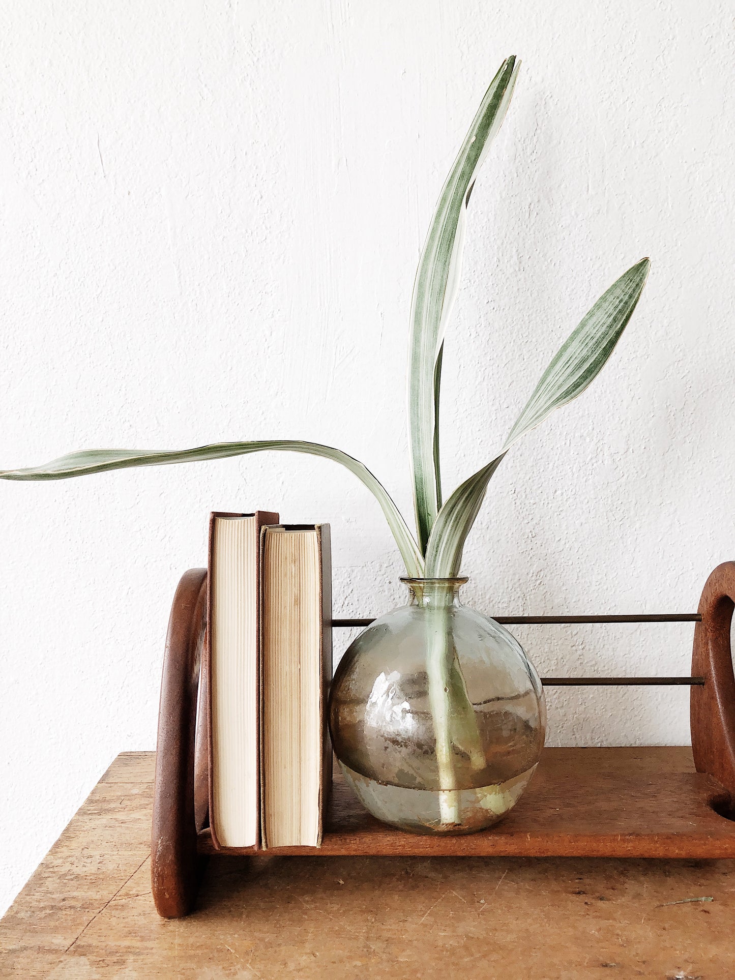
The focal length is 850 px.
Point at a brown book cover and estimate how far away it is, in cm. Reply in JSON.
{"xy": [206, 666], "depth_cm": 49.5}
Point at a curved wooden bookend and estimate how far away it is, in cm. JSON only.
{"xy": [180, 753], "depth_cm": 48.3}
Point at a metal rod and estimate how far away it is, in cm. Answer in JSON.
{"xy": [570, 618], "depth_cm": 64.3}
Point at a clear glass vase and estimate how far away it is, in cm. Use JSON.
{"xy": [437, 715], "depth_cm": 49.0}
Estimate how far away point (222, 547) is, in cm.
49.6
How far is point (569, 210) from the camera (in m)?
0.684
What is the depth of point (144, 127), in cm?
68.8
